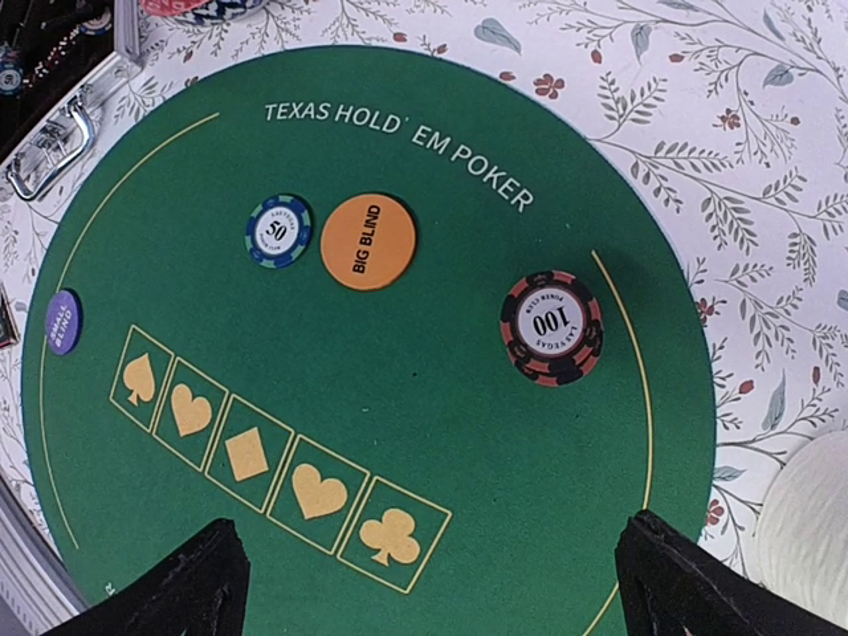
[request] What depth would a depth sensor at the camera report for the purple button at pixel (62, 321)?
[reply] 10.1 inches
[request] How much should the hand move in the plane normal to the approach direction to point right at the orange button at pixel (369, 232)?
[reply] left 1.1 inches, then up 1.2 inches
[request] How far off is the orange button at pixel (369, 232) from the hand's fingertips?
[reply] 6.3 inches
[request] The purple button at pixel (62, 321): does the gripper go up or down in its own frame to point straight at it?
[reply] down
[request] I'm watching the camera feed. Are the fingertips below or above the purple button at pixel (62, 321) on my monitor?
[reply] below
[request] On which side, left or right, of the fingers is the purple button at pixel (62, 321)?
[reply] left
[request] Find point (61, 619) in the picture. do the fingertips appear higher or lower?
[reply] higher
